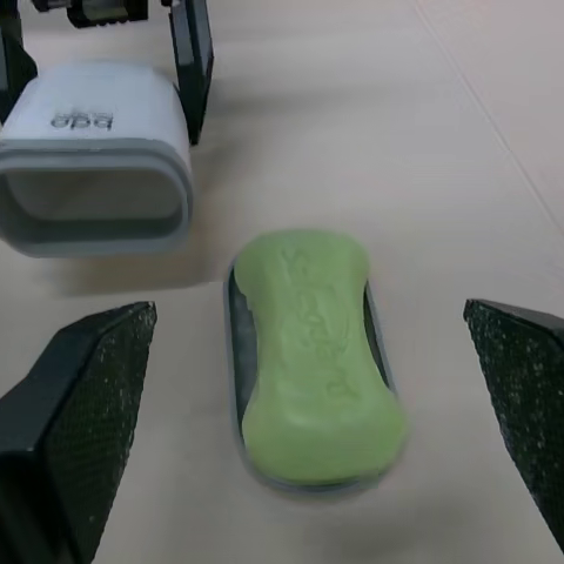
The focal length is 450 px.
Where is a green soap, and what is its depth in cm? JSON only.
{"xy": [324, 420], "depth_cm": 12.3}
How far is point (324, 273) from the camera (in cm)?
15.1
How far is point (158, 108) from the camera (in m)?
0.15
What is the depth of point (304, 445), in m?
0.12
